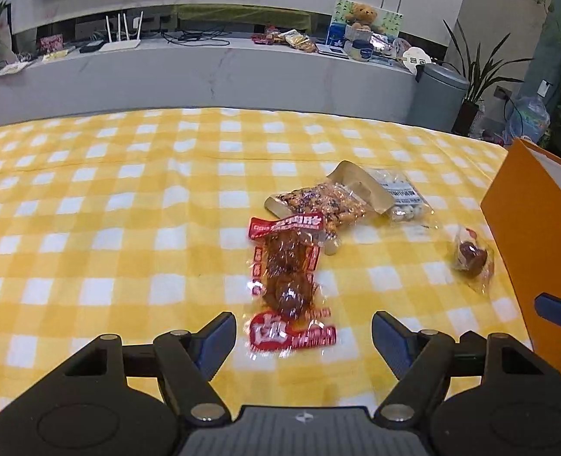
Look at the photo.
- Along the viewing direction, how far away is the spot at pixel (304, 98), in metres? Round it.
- Around 1.46 m.
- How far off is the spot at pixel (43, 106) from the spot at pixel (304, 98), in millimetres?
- Around 1339 mm, point to point.
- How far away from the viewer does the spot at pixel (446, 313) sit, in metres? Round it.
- Looks like 0.25 m.
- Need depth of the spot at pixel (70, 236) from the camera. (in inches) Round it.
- 10 in.
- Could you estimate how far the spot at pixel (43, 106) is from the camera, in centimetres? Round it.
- That's 123 cm.
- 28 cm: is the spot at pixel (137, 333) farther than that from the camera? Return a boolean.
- False
